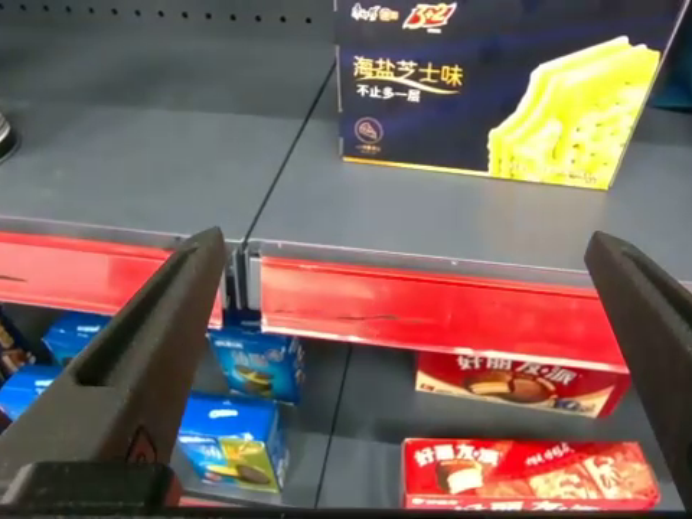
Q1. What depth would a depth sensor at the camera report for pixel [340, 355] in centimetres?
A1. 67 centimetres

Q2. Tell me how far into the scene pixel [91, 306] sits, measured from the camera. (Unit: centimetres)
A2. 27 centimetres

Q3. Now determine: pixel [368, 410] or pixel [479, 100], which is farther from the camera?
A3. pixel [368, 410]

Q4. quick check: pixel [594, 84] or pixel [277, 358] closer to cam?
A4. pixel [594, 84]

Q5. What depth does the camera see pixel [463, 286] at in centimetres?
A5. 23 centimetres

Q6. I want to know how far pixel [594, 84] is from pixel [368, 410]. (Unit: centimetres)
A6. 49 centimetres

